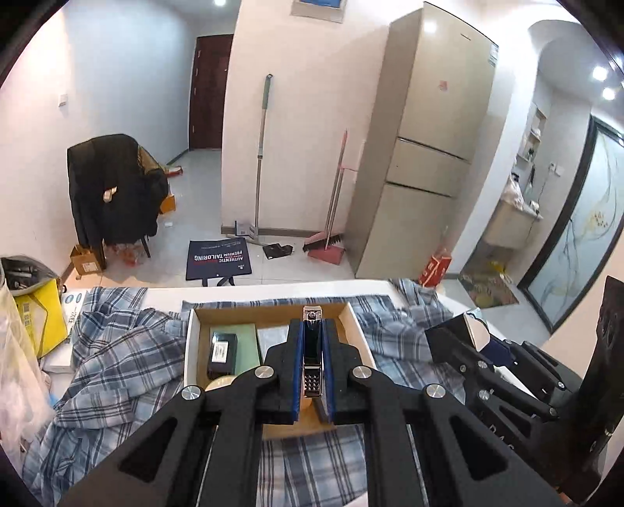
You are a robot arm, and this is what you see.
Measured point to point, the surface at 399,241 and the surface at 321,147 are 78.4 cm apart.
Measured point to point, the surface at 237,409 and the surface at 453,245 are 186.8 cm apart.
Measured point to point, the surface at 447,191 and the surface at 395,159 are 40.4 cm apart.
Between the surface at 321,147 and the surface at 187,392, the more distant from the lens is the surface at 321,147.
